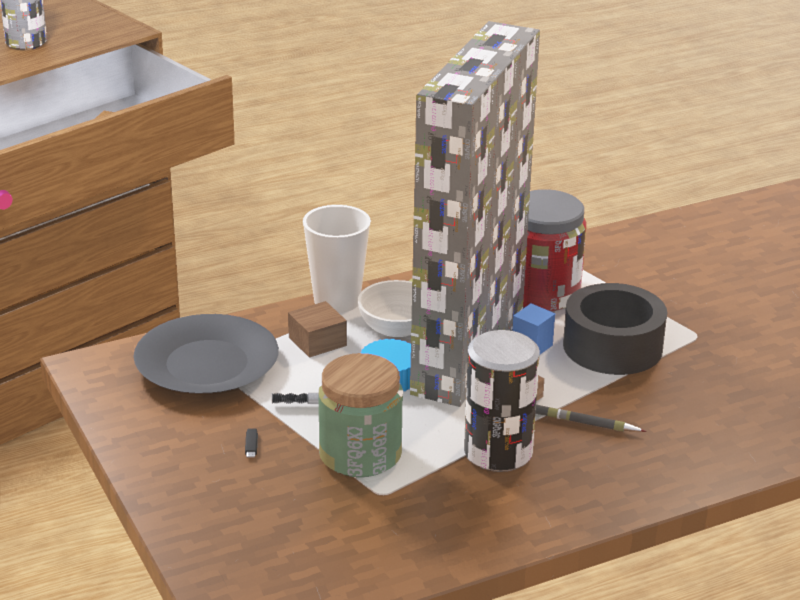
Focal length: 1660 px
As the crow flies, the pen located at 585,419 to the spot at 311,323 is 0.31m.
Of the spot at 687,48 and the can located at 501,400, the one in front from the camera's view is the can located at 501,400.
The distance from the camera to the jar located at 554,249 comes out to 1.77m.
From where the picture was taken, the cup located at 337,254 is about 1.76m away.
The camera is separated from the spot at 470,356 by 1.52m.
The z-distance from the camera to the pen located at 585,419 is 1.63m.
